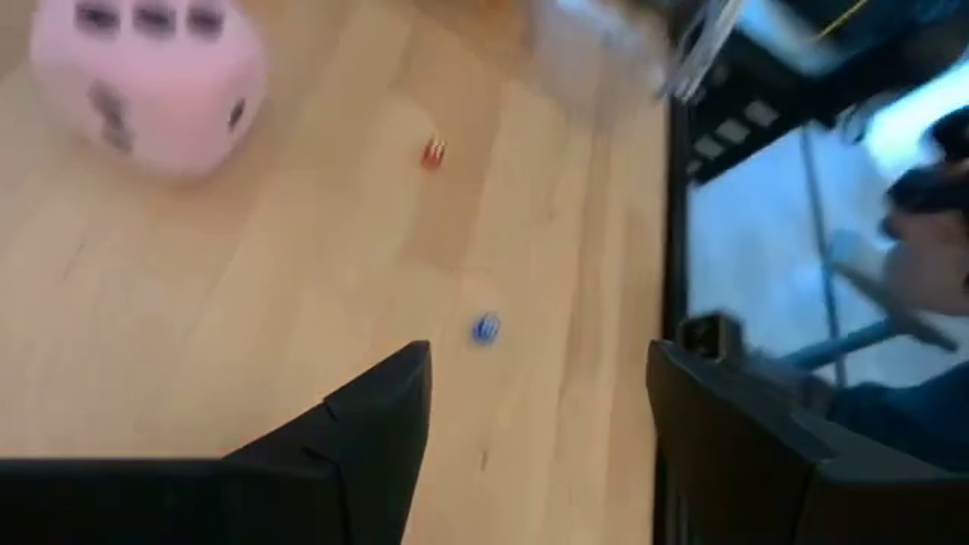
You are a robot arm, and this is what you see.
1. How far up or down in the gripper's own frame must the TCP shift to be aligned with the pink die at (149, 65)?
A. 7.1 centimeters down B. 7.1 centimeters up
B
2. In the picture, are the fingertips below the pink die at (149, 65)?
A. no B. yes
B
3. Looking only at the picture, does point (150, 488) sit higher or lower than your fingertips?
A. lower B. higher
A
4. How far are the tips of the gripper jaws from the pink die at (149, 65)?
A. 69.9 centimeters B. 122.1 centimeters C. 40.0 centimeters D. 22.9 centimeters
D
